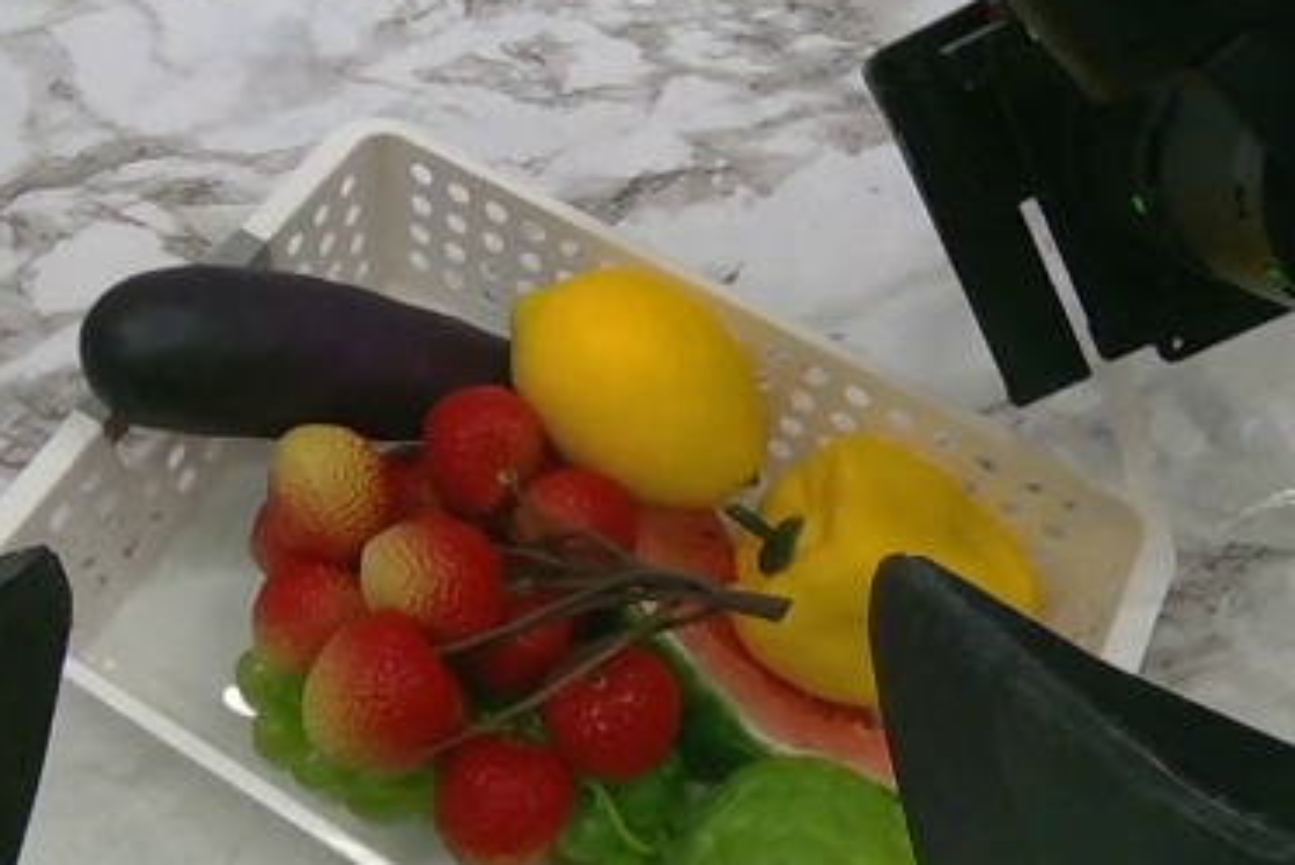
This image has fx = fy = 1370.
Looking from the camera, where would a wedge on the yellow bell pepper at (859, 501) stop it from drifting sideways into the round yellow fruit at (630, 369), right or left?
left
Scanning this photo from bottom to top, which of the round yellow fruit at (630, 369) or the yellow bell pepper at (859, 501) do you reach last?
the round yellow fruit
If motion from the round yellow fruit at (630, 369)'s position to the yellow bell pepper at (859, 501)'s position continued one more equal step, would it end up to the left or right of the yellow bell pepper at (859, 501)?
right
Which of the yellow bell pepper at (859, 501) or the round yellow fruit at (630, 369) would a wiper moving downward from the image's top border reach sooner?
the round yellow fruit
